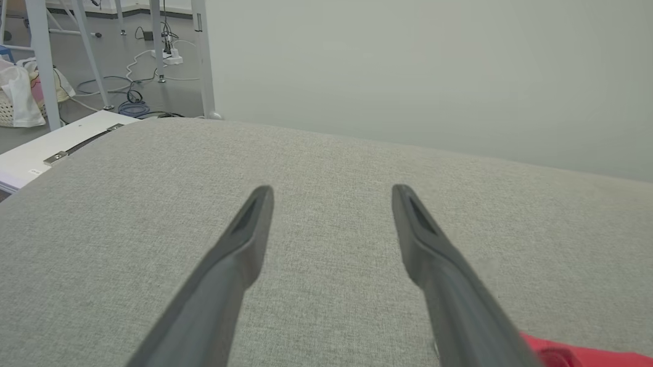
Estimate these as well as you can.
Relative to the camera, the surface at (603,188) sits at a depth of 0.40 metres.
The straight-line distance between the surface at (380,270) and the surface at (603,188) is 0.37 metres.
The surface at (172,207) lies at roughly 0.28 metres from the camera.
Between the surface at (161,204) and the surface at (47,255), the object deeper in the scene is the surface at (161,204).
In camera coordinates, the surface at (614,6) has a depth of 0.48 metres.
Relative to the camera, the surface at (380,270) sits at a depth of 0.24 metres.
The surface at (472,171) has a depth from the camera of 0.39 metres.
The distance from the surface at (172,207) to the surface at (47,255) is 0.10 metres.
